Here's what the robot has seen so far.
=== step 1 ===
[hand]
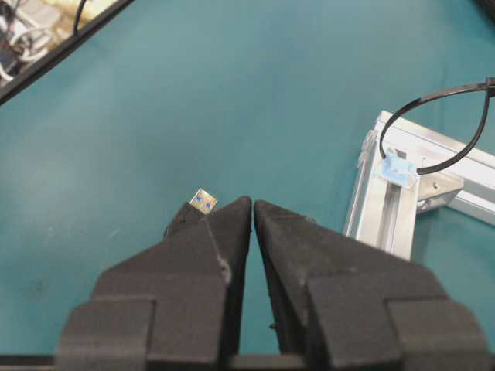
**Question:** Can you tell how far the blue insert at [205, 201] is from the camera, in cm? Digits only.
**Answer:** 27.0

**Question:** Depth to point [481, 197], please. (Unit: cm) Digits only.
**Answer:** 30.1

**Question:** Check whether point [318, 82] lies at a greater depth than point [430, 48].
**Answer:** no

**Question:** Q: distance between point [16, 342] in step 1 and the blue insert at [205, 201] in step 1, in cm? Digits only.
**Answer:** 11.3

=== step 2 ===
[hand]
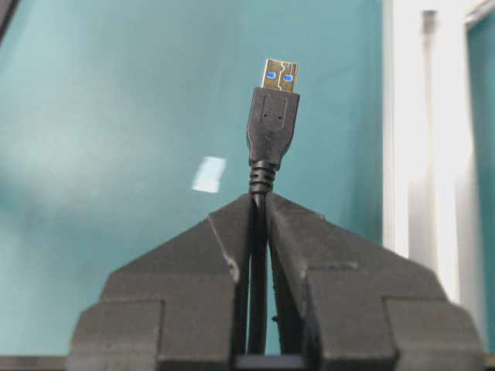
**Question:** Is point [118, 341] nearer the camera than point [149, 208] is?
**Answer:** yes

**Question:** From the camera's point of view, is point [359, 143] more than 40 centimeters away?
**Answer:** no

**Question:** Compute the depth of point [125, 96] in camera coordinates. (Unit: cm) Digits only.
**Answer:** 24.8

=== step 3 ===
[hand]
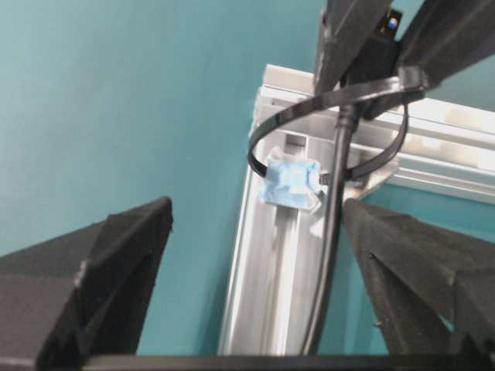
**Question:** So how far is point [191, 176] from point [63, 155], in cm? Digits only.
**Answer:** 5.2

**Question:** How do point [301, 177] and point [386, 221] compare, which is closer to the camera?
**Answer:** point [386, 221]

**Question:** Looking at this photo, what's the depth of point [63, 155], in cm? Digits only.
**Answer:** 20.2

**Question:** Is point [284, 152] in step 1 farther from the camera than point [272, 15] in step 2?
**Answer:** yes

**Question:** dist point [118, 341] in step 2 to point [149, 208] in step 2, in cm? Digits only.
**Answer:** 16.5

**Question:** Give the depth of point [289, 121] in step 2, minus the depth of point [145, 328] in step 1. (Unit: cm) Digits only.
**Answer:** 9.3

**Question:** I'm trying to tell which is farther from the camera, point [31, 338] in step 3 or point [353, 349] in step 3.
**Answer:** point [353, 349] in step 3

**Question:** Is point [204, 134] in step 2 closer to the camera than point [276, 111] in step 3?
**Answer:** no

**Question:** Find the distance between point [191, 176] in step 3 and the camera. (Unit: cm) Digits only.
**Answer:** 20.7

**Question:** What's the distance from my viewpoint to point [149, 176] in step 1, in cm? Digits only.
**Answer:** 27.4

